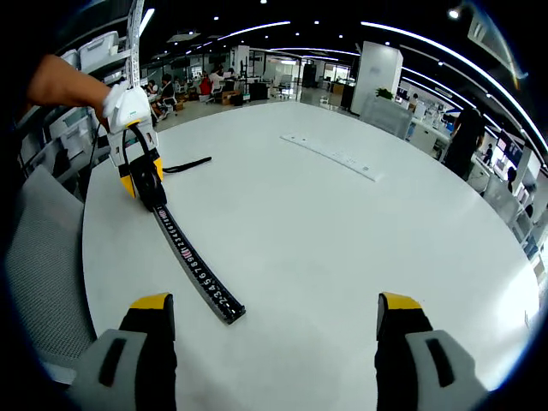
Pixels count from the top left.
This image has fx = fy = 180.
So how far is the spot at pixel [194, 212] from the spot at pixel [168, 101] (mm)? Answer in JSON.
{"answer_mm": 4422}
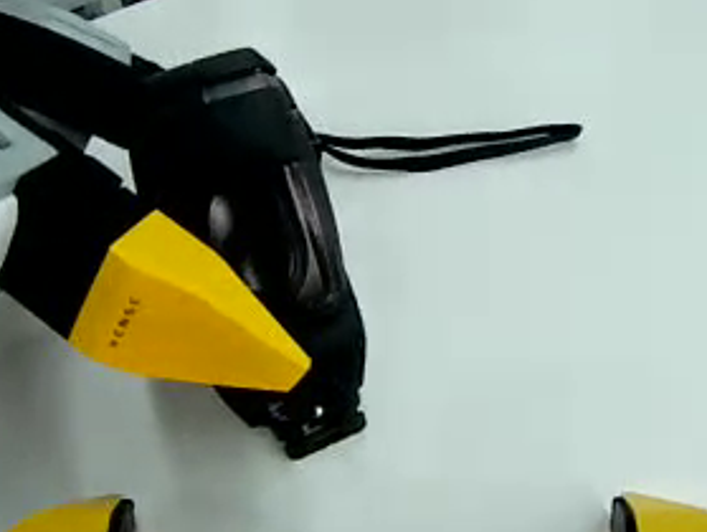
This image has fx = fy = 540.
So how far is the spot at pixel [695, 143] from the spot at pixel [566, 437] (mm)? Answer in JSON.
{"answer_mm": 177}
